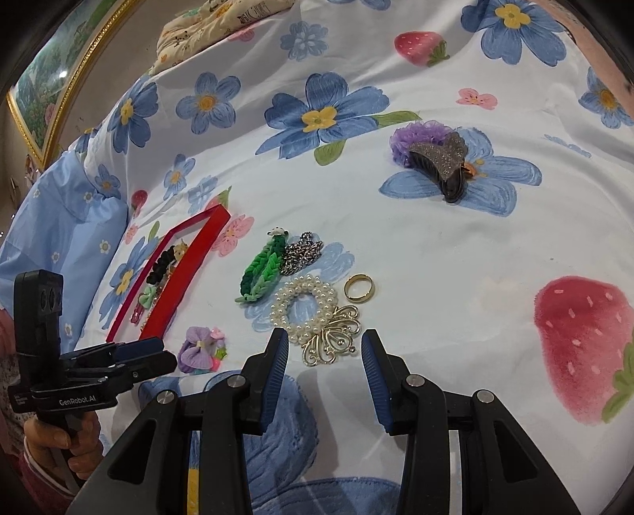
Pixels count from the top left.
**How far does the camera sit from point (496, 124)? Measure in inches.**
approximately 9.3 in

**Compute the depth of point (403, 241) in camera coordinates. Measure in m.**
approximately 0.189 m

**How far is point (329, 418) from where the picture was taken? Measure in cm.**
approximately 11.8 cm

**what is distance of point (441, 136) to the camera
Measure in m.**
approximately 0.217 m

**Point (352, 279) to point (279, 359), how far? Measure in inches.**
approximately 4.0 in

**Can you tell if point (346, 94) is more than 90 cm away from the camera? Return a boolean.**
false

